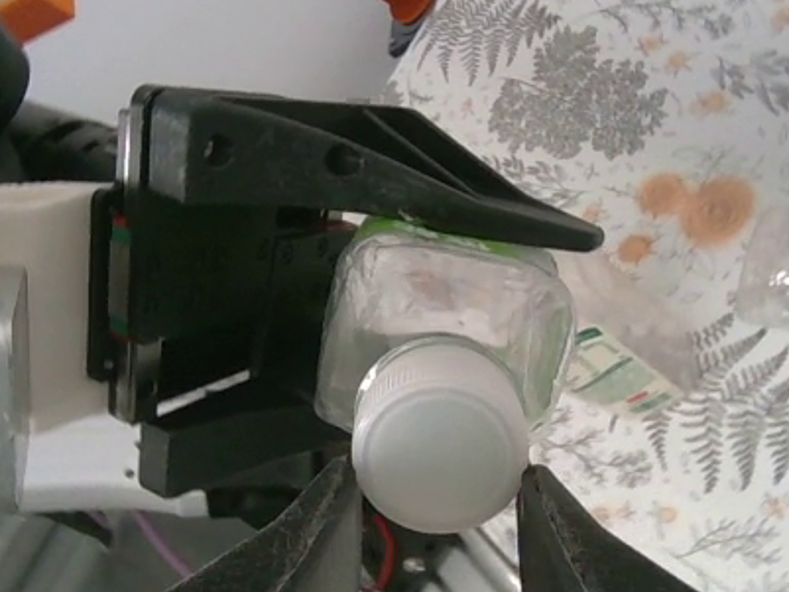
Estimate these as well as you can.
What's the camera depth reading for the white cap at (439, 435)?
A. 31 cm B. 15 cm
B
